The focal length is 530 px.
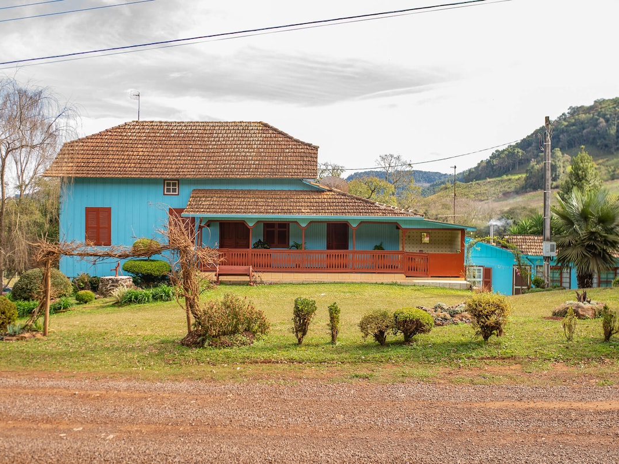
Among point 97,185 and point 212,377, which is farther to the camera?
point 97,185

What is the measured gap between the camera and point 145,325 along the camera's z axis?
13.6m

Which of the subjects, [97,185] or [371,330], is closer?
[371,330]

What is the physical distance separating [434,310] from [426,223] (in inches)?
402

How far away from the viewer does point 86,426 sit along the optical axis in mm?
6617

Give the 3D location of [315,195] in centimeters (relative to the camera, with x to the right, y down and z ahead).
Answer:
(28, -171, 2465)

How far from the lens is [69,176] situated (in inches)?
949

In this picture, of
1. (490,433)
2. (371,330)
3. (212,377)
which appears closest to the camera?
(490,433)

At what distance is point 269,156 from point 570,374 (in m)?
19.5

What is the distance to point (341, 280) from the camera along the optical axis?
22.6 m

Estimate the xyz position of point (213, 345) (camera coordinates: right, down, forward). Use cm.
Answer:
(-194, 230, 1063)

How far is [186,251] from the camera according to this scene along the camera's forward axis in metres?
10.4

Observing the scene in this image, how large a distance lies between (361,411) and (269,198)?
17690 mm

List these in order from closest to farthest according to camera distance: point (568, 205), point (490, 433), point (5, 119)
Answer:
point (490, 433) < point (5, 119) < point (568, 205)

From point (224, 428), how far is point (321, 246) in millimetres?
19320

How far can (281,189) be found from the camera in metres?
25.6

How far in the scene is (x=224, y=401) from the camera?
757 centimetres

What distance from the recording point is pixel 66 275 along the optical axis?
80.6 ft

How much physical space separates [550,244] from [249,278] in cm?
1258

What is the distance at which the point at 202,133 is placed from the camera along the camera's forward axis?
90.8ft

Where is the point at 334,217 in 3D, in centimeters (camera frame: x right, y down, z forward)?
(106, -63, 2293)

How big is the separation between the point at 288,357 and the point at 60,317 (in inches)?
366

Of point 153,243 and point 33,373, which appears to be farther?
point 153,243
